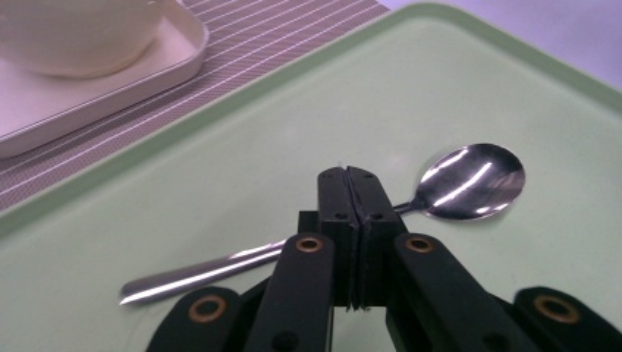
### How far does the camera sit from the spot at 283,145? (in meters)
0.173 meters

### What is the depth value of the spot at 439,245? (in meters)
0.071 meters

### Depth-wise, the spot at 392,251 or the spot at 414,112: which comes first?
the spot at 392,251

